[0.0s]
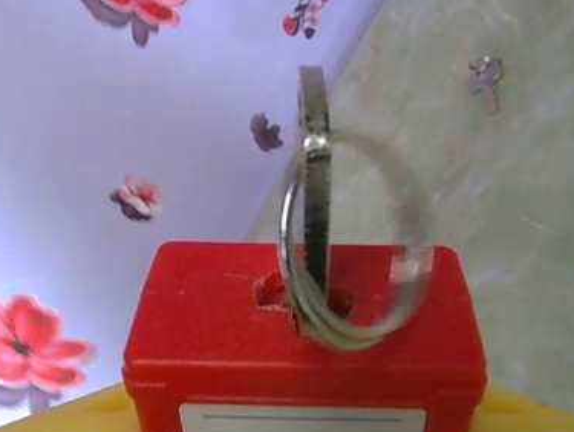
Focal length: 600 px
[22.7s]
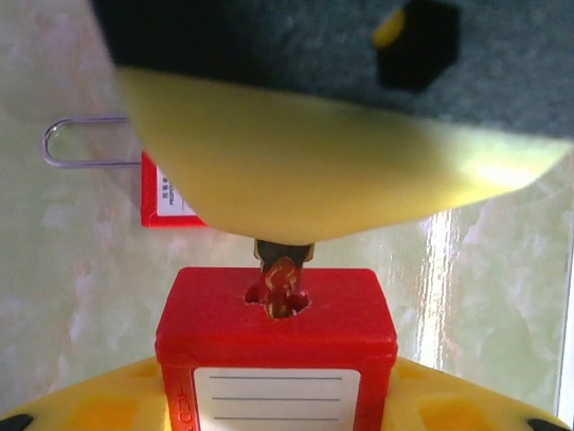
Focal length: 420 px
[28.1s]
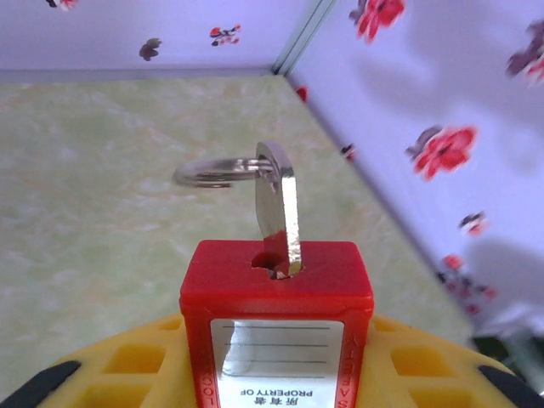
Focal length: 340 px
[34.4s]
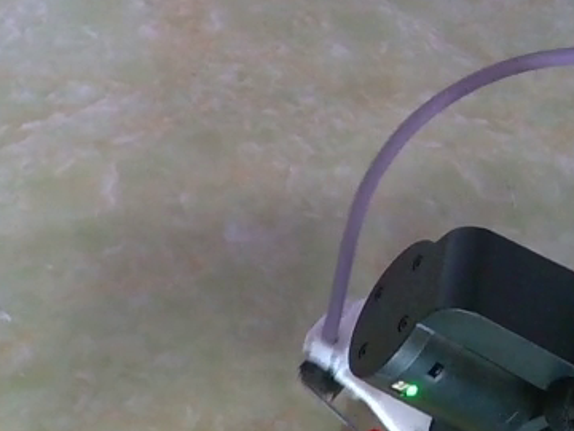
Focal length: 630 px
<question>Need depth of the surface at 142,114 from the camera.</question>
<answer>0.508 meters</answer>
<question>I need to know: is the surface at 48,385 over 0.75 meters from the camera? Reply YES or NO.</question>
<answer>NO</answer>
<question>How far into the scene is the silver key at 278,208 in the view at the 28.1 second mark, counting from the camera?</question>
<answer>0.069 meters</answer>
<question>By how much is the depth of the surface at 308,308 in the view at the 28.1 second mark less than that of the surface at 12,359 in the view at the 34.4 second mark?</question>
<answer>0.300 meters</answer>
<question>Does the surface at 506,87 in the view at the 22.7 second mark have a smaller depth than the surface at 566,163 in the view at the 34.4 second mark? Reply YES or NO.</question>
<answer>YES</answer>
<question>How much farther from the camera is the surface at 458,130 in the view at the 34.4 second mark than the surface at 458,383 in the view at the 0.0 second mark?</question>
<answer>0.542 meters</answer>
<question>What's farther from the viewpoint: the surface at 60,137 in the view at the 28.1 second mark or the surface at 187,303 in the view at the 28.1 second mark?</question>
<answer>the surface at 60,137 in the view at the 28.1 second mark</answer>
